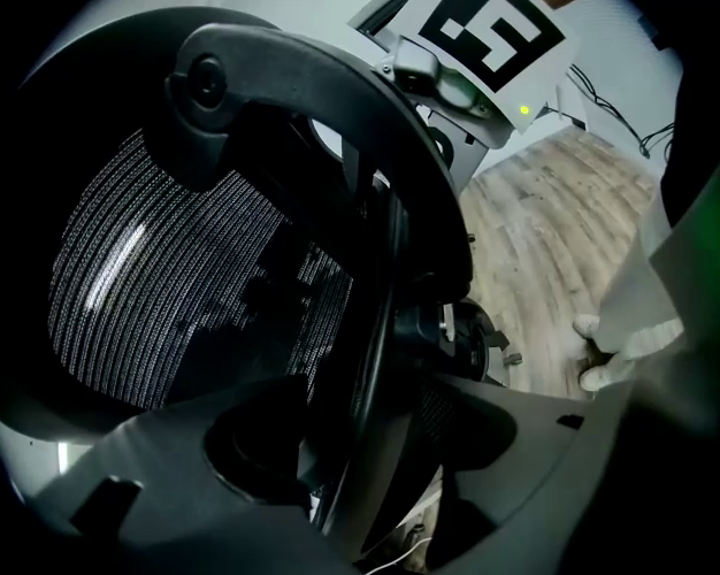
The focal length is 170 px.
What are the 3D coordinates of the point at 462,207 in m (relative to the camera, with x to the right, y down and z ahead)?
(0.968, -0.756, 1.409)

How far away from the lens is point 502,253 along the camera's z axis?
3.163ft

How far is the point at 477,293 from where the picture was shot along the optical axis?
3.304 ft

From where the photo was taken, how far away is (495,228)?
1.07 meters

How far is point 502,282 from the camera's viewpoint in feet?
2.95

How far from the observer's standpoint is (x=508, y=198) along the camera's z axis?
3.414 feet

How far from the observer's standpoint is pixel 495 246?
1.02 m

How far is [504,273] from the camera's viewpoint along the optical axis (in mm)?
908

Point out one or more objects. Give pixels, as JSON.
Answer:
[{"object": "mesh", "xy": [166, 292]}]

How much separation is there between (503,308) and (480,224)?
0.74m

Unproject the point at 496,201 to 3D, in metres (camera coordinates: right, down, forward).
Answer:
(1.125, -0.713, 1.130)

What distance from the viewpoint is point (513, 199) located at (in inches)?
39.51
